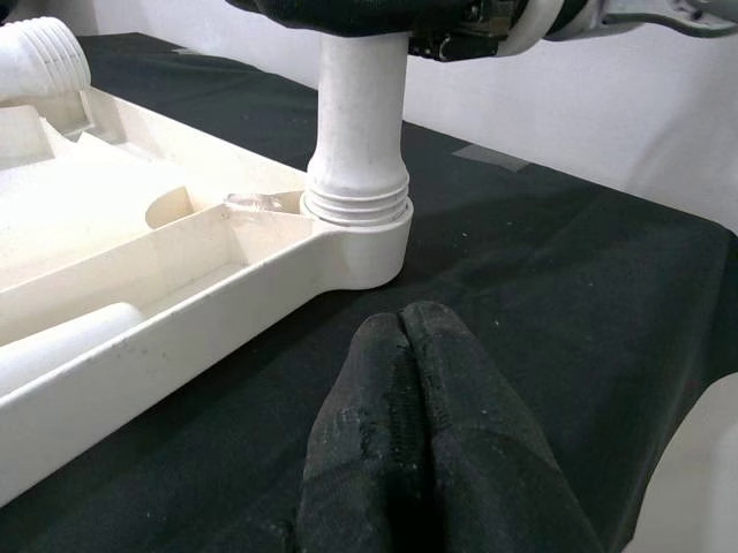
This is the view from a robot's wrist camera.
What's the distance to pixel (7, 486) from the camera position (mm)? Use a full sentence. The camera is separated from pixel (7, 486) by 146 mm.
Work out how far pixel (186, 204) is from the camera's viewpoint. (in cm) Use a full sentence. The camera is separated from pixel (186, 204) by 25.0 cm.
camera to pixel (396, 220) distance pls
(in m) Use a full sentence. The estimated depth of pixel (396, 220) from the camera is 0.234 m.
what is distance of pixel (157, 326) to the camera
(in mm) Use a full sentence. The distance from the camera to pixel (157, 326) is 164 mm.
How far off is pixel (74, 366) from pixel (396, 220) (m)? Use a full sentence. The direct distance between pixel (396, 220) and pixel (74, 366) works out to 0.148 m.
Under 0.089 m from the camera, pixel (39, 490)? no
